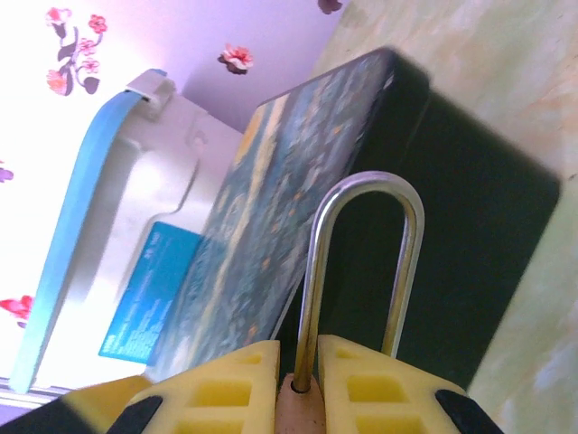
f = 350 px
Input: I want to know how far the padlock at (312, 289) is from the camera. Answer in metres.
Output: Approximately 0.076 metres
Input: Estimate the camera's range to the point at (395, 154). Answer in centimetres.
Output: Approximately 10.1 centimetres
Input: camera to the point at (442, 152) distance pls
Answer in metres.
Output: Approximately 0.107 metres
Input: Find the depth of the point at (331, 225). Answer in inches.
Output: Approximately 2.9 inches
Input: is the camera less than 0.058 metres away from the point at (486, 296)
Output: Nope
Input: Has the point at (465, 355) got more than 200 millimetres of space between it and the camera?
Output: Nope
